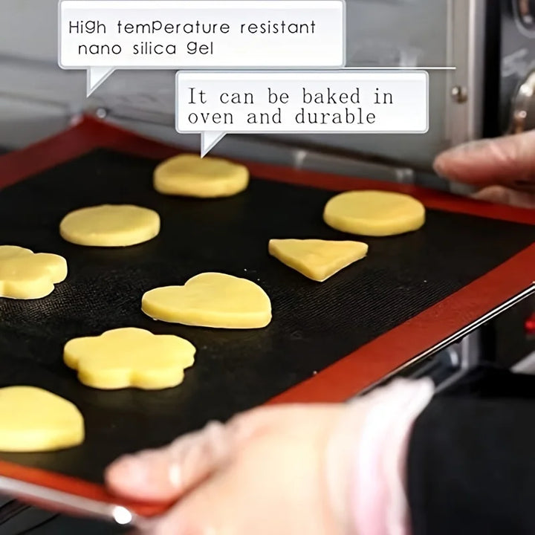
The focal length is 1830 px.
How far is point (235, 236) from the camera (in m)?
0.969
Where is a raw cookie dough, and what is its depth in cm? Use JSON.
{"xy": [130, 359], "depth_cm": 81.8}
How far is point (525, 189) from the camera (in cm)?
104.0
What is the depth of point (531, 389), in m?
0.990
